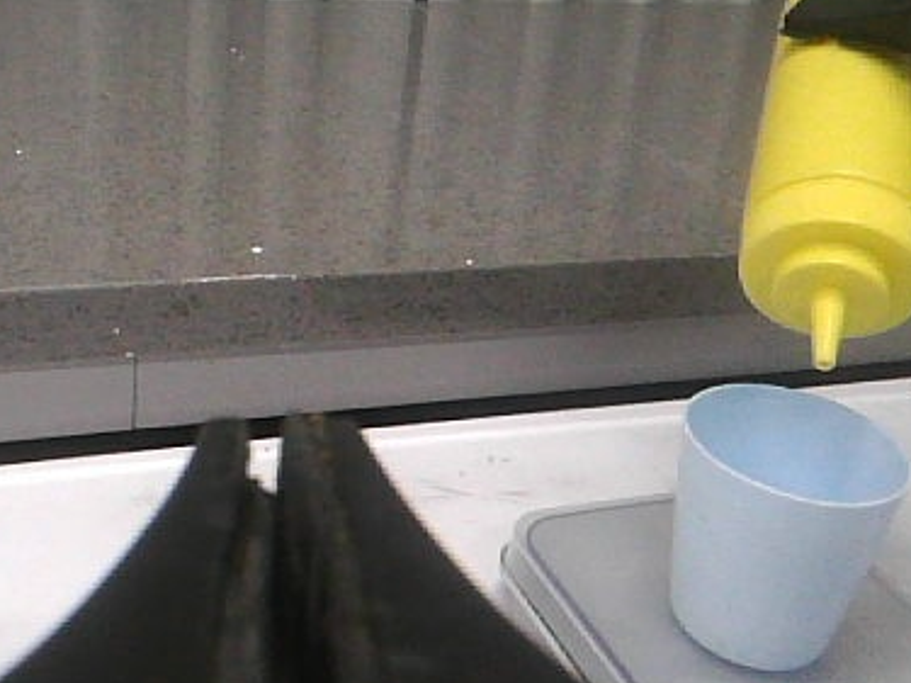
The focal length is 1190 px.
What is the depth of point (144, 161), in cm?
72.0
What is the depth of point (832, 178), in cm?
41.5
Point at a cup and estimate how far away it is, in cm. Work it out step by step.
Position in the image: (783, 591)
Edge pixels: (757, 666), (807, 391)
Size in pixels = sqrt((807 - 757)^2 + (666 - 391)^2) = 280 px
Actual size ≈ 10.1 cm
Depth = focal length * actual size / size in pixels = 1190 * 10.1 / 280 = 42.9 cm
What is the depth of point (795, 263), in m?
0.41
